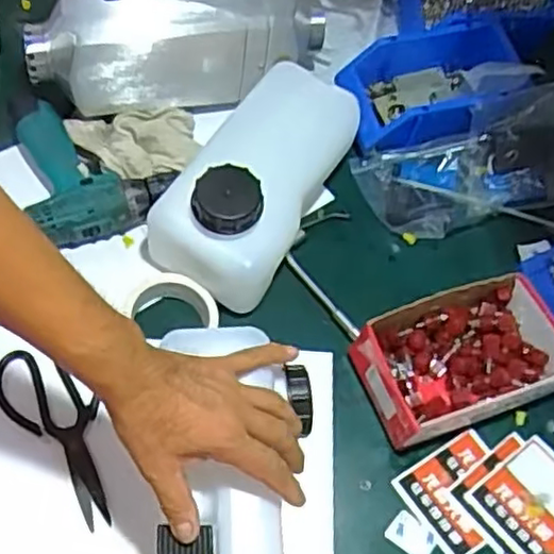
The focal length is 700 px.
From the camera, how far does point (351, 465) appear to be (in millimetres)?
694

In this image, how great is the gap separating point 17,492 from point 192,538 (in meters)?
0.24

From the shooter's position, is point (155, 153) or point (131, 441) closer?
point (131, 441)

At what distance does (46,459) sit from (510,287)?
488 millimetres

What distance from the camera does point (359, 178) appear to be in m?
0.85

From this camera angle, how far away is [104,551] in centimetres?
60.8

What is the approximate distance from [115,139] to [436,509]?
51.6 cm

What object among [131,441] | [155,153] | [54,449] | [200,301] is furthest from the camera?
[155,153]

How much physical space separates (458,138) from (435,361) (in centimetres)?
26.9

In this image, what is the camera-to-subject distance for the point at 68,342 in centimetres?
43.7

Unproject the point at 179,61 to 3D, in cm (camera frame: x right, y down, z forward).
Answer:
(-11.2, -23.5, 77.6)

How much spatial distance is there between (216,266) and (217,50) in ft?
0.82

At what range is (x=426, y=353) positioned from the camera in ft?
2.36

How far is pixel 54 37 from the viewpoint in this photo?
0.74 meters

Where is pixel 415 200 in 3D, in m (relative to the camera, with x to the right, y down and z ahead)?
(0.142, -0.080, 0.801)

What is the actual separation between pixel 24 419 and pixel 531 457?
0.49 m

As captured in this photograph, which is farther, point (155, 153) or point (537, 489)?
point (155, 153)

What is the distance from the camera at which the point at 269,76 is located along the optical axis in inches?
31.52

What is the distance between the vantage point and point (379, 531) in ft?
2.15

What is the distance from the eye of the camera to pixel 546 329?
2.395 ft

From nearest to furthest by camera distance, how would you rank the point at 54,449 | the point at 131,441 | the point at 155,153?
the point at 131,441, the point at 54,449, the point at 155,153

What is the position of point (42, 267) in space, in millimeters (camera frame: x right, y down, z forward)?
(-149, -6, 422)
